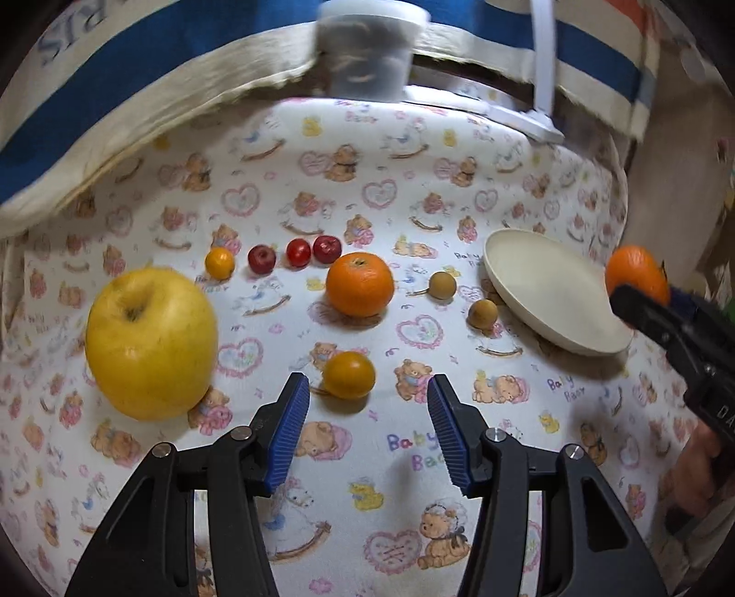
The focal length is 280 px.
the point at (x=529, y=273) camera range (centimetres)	27.7
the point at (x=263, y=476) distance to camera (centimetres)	6.2
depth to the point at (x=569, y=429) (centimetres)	15.0
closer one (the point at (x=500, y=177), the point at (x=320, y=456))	point at (x=320, y=456)
